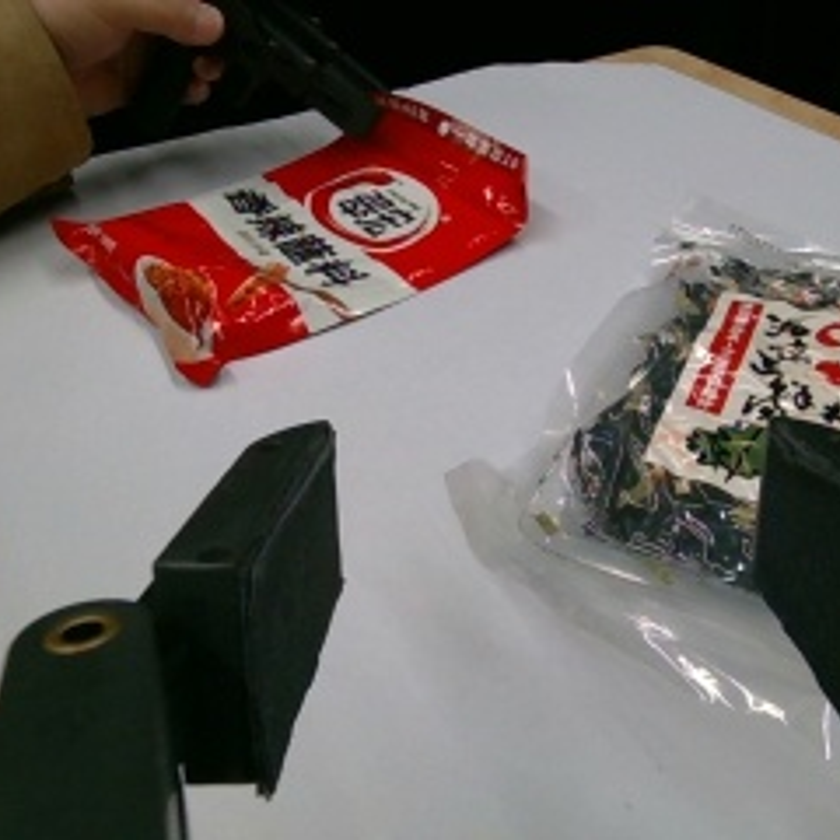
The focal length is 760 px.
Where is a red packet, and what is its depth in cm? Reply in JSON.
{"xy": [257, 264], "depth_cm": 37.1}
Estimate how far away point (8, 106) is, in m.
0.38
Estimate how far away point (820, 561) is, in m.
0.09
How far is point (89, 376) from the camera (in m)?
0.33
